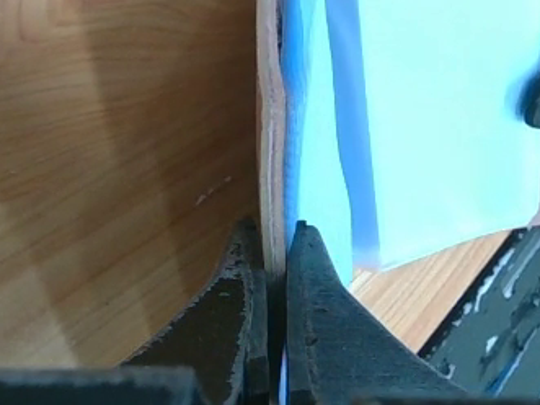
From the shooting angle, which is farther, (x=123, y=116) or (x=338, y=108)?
(x=338, y=108)

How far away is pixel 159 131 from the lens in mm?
154

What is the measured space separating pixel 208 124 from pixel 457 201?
7.6cm

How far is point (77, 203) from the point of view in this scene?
0.14 metres

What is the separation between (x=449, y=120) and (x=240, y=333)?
0.11m

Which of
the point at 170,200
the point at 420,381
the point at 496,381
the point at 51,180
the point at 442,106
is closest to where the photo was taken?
the point at 420,381

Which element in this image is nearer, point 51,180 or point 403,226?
point 51,180

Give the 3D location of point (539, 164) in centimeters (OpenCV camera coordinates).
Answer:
(7.7, -1.1, 19.9)

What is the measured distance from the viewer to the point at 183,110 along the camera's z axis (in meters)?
0.16

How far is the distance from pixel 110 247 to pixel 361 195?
69mm

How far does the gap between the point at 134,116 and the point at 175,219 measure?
27mm

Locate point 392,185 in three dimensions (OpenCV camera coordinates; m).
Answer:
(0.032, -0.005, 0.187)

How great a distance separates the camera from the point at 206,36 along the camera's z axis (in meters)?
0.16

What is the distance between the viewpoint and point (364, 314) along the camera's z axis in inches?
3.84

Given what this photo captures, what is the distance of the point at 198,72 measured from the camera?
0.16 metres

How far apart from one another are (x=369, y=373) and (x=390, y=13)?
4.33 inches

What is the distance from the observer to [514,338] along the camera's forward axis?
362 millimetres

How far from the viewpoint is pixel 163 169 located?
0.16 m

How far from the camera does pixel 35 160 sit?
5.21 inches

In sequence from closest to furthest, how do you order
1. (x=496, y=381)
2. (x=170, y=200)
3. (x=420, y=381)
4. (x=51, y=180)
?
1. (x=420, y=381)
2. (x=51, y=180)
3. (x=170, y=200)
4. (x=496, y=381)

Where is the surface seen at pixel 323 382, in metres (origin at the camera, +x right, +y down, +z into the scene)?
(0.006, 0.019, 0.074)

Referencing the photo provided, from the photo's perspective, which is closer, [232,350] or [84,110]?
[232,350]

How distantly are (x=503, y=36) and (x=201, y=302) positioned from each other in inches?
4.68
